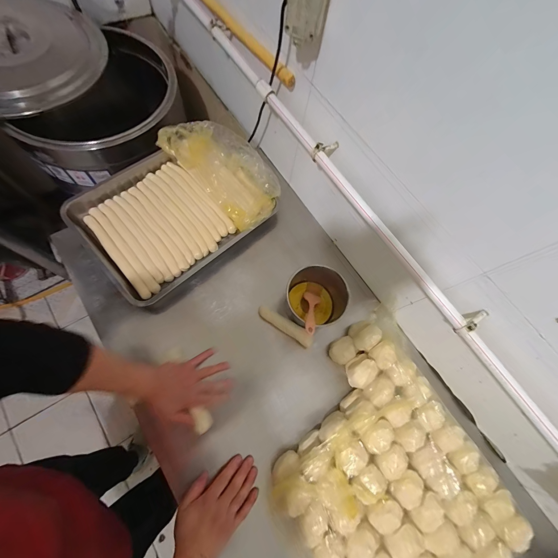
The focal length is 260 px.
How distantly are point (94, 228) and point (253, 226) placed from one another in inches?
15.67

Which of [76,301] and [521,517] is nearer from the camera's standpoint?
[521,517]

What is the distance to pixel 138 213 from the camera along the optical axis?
691 millimetres

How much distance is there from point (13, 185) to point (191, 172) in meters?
1.13

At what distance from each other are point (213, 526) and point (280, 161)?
0.84 metres

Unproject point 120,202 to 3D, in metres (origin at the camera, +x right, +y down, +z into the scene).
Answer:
(-0.413, -0.199, 0.684)

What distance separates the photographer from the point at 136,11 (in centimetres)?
94.6

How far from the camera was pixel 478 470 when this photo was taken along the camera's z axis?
494 millimetres

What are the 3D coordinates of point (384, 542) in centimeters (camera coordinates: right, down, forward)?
(18.2, 45.5, 45.2)

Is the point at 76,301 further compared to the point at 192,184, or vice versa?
the point at 76,301

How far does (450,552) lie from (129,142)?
1.12 m

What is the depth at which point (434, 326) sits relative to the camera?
550 millimetres

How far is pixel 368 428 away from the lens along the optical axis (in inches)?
19.68

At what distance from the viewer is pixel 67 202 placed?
62.4 cm

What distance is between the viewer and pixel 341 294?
0.63 metres

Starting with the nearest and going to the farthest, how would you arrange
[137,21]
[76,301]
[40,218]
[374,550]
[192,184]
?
[374,550] < [192,184] < [137,21] < [76,301] < [40,218]

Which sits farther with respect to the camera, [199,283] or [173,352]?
[199,283]

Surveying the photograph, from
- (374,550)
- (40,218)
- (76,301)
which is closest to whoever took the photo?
(374,550)

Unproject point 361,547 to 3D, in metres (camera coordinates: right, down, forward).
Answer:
(0.138, 0.449, 0.438)

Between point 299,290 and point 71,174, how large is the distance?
74.8cm

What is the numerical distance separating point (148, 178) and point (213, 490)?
2.415 feet

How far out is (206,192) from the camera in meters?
0.70

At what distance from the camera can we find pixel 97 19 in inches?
39.22
